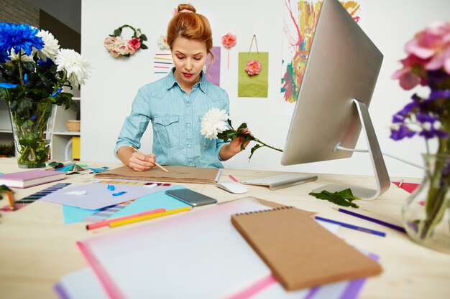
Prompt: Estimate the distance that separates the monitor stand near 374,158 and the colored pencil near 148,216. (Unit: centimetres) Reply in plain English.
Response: Just about 48.8 cm.

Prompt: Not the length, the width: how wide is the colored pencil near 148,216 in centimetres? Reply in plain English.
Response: 0.6 cm

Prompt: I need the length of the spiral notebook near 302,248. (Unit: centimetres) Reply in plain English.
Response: I'd guess 20.3 cm.

